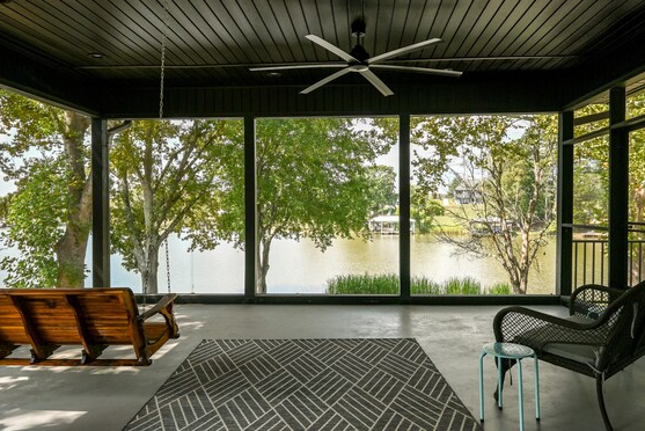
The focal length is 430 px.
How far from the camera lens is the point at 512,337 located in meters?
3.08

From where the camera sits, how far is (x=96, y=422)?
2.90 metres

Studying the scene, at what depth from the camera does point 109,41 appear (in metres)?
4.78

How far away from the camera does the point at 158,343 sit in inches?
119

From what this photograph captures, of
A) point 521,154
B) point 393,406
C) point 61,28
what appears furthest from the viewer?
point 521,154

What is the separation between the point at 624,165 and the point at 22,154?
27.0ft

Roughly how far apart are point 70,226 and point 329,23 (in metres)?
5.41

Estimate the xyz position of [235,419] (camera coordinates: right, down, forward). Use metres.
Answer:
(-0.58, 1.36, 2.89)

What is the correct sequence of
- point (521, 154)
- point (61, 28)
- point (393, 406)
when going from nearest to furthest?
point (393, 406)
point (61, 28)
point (521, 154)

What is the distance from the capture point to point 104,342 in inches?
115

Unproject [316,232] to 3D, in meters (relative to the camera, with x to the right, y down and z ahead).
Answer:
(-0.09, 0.26, 6.71)

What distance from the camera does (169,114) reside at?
260 inches

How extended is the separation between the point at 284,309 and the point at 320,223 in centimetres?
144

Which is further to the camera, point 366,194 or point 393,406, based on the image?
point 366,194

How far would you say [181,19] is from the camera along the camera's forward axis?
4178mm

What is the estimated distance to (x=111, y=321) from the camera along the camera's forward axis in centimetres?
281

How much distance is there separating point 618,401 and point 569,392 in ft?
1.04

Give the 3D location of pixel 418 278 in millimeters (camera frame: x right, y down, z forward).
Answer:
(1478, 969, 6511)

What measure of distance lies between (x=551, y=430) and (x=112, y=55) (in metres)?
5.74

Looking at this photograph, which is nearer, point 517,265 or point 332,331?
point 332,331

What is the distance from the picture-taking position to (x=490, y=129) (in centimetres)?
646

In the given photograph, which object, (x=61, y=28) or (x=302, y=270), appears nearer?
(x=61, y=28)

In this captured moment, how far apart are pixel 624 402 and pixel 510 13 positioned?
11.3ft
